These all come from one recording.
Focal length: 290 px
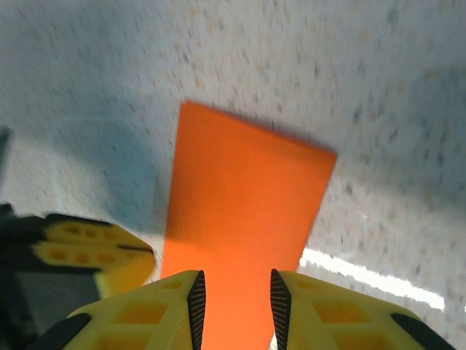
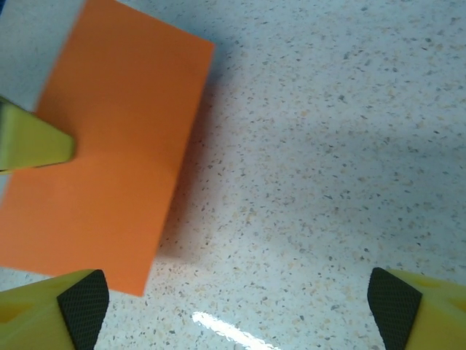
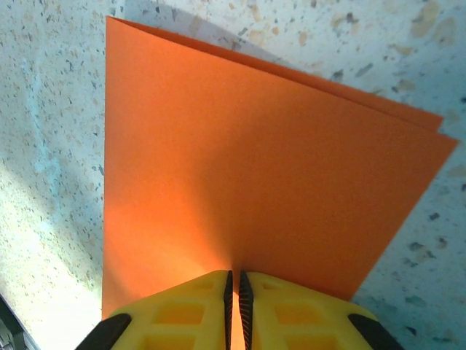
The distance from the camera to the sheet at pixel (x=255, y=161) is 2.9 inches.
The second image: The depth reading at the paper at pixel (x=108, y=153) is 7.2 inches.
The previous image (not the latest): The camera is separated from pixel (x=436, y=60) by 6.7 inches.
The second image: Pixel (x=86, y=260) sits 7.1 inches from the camera.
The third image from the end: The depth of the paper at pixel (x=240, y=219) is 6.4 inches.
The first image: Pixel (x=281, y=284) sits 3.1 inches from the camera.
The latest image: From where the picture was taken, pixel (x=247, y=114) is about 2.8 inches away.
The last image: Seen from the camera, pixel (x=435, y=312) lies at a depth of 2.4 inches.
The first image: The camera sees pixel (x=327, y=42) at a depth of 4.6 inches.
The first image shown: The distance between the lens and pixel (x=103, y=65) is 8.0 inches.
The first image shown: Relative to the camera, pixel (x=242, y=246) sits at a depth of 6.6 inches.
